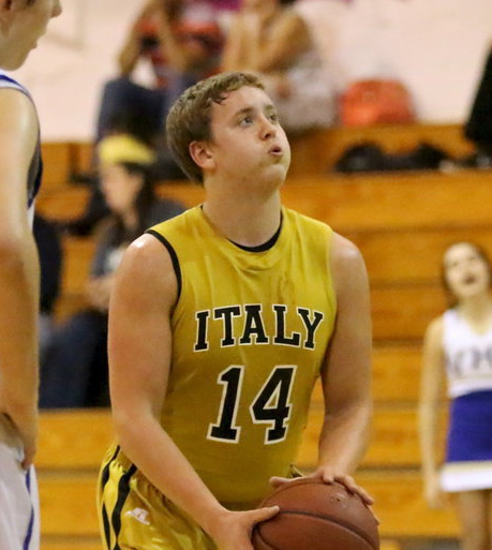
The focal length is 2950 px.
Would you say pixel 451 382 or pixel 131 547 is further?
pixel 451 382

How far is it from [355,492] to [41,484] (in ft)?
28.7

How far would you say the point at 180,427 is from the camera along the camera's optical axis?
622cm

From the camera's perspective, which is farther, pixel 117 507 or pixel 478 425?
pixel 478 425

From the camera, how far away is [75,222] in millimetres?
17751

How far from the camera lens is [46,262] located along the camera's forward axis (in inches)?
612

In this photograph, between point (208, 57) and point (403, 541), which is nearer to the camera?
point (403, 541)

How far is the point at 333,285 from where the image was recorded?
6353 mm

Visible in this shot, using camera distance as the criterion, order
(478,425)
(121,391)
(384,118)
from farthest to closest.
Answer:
(384,118) > (478,425) > (121,391)

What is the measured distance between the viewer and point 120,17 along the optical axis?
22042mm

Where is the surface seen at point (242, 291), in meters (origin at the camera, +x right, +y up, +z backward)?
(-0.01, -0.03, -6.17)

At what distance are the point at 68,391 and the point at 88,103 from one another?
23.2 feet

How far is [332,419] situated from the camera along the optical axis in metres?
6.31

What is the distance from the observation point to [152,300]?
6.05 m

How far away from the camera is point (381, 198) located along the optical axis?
17.1 m

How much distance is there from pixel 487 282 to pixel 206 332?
692 centimetres

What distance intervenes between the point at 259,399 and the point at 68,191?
1293 centimetres

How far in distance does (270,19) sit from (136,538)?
42.3 ft

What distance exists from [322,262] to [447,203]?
1049cm

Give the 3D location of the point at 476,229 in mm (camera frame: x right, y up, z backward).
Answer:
(1281, 250, -16405)

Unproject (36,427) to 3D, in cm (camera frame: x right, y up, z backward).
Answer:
(-32, -23, -447)

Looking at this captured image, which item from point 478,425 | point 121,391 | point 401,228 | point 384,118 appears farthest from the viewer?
point 384,118

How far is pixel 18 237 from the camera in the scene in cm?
414
